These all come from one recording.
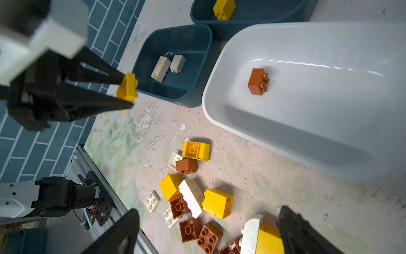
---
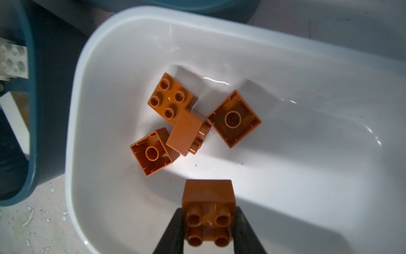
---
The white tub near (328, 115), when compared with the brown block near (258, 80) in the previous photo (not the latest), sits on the right.
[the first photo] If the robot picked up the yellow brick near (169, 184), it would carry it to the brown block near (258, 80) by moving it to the right in the frame.
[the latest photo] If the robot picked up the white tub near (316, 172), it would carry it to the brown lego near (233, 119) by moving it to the left in the frame.
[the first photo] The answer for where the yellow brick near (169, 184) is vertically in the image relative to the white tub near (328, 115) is down.
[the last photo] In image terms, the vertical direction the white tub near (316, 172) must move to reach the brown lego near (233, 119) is up.
